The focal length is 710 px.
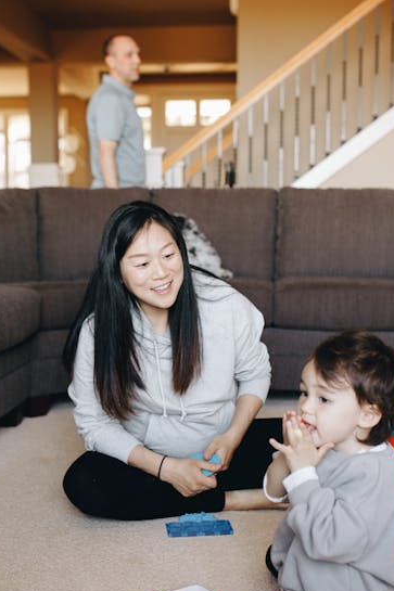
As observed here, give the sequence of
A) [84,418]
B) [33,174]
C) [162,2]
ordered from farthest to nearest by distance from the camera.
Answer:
[162,2] > [33,174] > [84,418]

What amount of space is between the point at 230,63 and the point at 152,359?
7.61 m

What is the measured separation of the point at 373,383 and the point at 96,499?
0.84 meters

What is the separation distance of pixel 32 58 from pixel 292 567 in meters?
8.09

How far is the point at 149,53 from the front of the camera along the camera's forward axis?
28.1ft

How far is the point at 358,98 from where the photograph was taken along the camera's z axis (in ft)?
17.9

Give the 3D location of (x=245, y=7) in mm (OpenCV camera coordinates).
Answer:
(423, -2502, 6178)

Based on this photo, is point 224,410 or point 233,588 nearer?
point 233,588

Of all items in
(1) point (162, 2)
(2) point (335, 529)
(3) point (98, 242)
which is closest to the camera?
(2) point (335, 529)

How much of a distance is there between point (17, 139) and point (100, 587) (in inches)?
446

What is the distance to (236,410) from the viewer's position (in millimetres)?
1725

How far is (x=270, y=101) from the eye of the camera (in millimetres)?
6146

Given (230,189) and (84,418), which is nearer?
(84,418)

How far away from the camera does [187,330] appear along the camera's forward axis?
164 cm

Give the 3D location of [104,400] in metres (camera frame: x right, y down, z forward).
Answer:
(-0.21, 0.24, 1.62)

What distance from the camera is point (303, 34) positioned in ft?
20.2

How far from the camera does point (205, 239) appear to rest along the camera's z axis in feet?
10.3

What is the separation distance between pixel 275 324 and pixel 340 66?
3.78 metres

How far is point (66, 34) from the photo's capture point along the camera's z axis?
843cm

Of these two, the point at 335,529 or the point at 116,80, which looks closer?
the point at 335,529

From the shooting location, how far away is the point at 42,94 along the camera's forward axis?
8.36 m

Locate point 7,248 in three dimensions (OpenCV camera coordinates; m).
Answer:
(-0.86, -0.21, 3.19)

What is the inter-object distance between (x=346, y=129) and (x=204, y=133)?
1.61 meters
